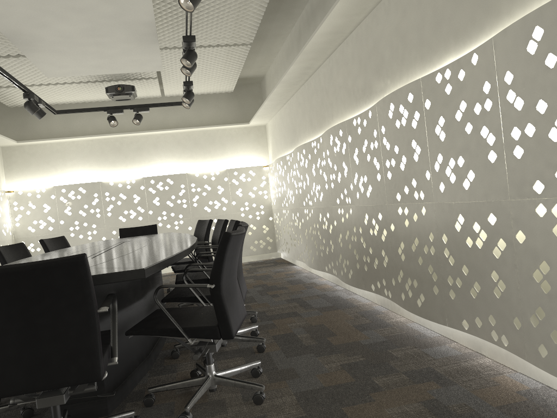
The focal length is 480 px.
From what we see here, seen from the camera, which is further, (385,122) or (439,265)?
(385,122)

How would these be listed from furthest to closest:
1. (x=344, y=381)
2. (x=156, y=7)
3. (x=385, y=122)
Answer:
(x=156, y=7) → (x=385, y=122) → (x=344, y=381)

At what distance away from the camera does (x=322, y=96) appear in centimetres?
440

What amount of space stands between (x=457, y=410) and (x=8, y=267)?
5.47ft

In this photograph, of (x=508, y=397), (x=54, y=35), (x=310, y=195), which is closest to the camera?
(x=508, y=397)

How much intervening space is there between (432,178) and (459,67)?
579 mm

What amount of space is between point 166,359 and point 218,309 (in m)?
1.07

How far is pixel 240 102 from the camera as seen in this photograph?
7.25m

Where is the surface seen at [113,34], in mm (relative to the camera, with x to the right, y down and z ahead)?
(-1158, -1227, 3395)

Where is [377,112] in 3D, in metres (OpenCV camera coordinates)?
(0.63, -0.61, 3.07)

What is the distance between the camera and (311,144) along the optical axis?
4.73 metres

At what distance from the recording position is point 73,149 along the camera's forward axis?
680 cm

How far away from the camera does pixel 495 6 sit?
6.49 feet

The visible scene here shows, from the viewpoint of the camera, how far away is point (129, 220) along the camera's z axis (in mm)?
6785

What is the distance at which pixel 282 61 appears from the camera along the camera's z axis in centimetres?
577

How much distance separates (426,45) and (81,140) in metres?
5.53

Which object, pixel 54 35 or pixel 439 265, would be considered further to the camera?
pixel 54 35

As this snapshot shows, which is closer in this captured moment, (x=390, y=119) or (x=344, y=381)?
(x=344, y=381)

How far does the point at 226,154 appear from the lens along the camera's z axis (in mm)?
7205

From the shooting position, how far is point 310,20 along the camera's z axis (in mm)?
4482

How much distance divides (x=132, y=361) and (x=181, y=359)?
41 centimetres

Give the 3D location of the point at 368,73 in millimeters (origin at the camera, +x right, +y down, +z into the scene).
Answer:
(620, -935, 3322)

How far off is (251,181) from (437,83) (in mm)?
4903
